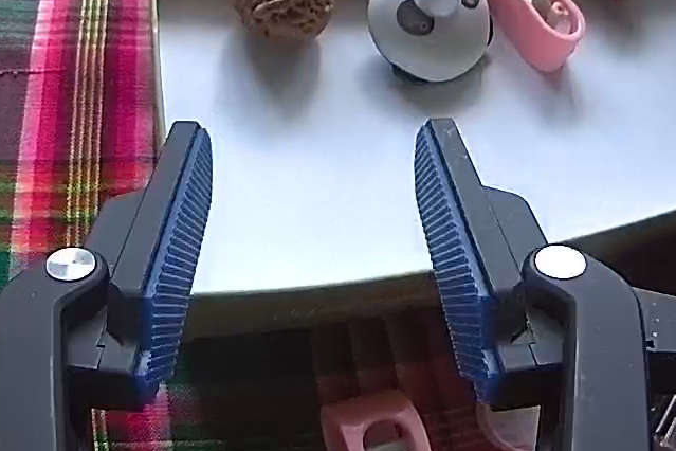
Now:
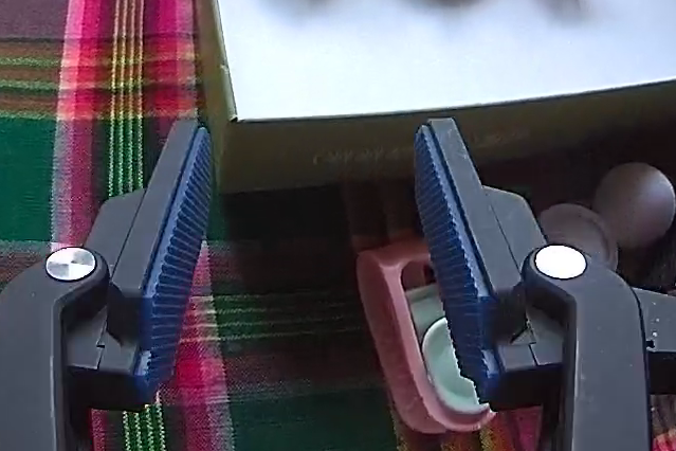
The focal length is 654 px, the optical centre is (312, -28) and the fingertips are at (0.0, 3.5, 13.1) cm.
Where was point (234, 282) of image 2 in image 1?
[194, 427]
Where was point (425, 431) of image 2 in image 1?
out of view
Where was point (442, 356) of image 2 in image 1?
out of view
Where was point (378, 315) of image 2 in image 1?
out of view
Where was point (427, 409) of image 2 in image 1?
out of view
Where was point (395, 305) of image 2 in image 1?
out of view
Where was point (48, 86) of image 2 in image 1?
[1, 213]
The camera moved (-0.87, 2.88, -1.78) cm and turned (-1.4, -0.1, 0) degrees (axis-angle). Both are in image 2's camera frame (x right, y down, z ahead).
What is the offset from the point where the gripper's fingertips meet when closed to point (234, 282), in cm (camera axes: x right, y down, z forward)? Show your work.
Same point in image 1: (194, 427)
Lens distortion: too large to triangulate
Estimated depth ≈ 14.6 cm
Right of the camera ≈ -1.9 cm
Down from the camera ≈ 7.5 cm
From the fingertips = (right, down, depth) - fingertips = (-1.9, 7.5, 14.6) - (0.0, 3.5, 13.1) = (-1.9, 4.0, 1.5) cm
Between the fingers? no
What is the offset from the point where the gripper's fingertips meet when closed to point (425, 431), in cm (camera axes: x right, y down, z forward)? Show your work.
Same point in image 1: out of view, so can't triangulate
Estimated depth ≈ 12.0 cm
Right of the camera ≈ 2.6 cm
Down from the camera ≈ 10.4 cm
From the fingertips = (right, down, depth) - fingertips = (2.6, 10.4, 12.0) - (0.0, 3.5, 13.1) = (2.6, 6.9, -1.1) cm
Between the fingers? no
